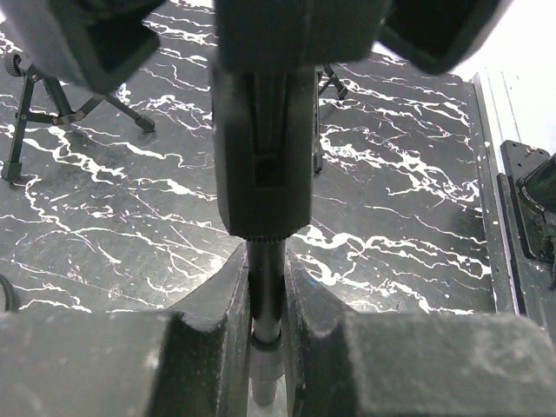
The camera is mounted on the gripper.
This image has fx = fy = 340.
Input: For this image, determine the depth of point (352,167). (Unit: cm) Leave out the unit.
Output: 42.7
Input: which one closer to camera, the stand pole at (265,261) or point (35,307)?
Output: stand pole at (265,261)
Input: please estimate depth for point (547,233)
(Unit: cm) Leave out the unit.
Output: 40.6
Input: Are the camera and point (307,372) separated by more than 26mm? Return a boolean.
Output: True
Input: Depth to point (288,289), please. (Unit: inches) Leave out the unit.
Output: 3.9
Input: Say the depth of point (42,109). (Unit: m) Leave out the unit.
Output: 0.407
